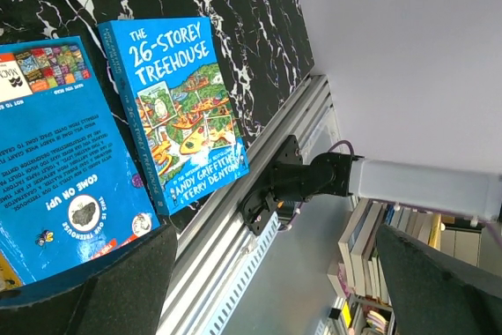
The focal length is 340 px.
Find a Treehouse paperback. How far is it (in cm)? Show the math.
Pixel: (163, 62)
Opposite edges: (152, 19), (207, 193)
Size in the image = √((207 − 152)² + (193 − 19)²) = 182 px
Physical size ≈ 19.6 cm
Distance from the camera = focal length × physical size / size in the image = 340 × 19.6 / 182 = 36.6 cm
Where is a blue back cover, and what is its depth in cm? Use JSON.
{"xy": [75, 203], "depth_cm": 26.7}
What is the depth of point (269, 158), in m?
0.583
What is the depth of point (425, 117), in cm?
75.2
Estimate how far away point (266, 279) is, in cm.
60.0
